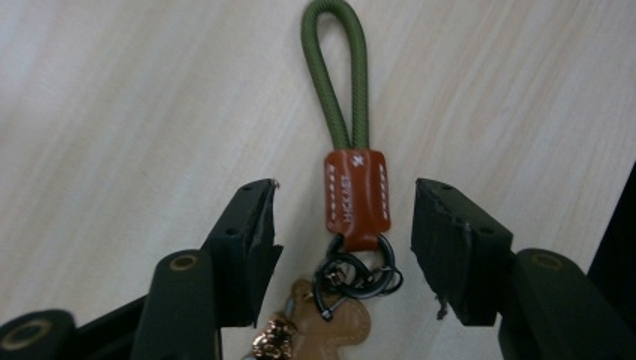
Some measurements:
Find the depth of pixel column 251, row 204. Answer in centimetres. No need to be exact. 8
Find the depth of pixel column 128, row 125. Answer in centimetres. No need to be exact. 14
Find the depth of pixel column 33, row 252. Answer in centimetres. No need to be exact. 14
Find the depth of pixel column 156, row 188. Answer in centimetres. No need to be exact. 14
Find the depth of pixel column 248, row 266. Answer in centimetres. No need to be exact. 7
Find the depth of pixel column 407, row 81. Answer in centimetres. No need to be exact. 14
